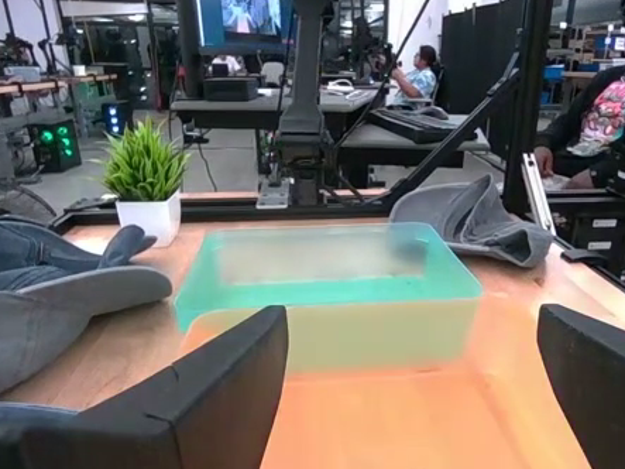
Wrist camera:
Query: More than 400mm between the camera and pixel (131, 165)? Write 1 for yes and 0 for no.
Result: 1
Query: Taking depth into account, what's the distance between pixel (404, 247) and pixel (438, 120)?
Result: approx. 777mm
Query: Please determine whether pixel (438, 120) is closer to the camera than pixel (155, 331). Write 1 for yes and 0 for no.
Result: 0
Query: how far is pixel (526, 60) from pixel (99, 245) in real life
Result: approx. 703mm
